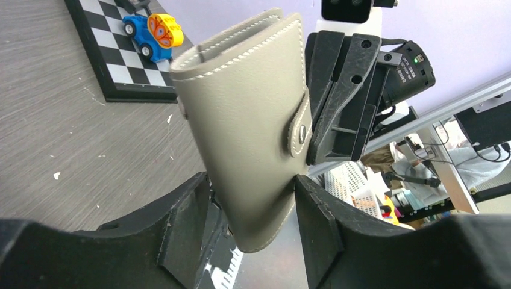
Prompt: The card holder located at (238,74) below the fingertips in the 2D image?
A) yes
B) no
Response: B) no

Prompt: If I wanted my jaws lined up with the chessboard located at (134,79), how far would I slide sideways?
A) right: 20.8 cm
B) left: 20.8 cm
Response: B) left: 20.8 cm

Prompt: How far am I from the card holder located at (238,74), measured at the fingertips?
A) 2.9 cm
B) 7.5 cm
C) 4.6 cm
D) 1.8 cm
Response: B) 7.5 cm

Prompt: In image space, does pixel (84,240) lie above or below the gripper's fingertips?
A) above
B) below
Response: B) below

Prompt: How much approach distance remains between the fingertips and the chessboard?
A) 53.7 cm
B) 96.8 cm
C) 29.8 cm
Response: C) 29.8 cm

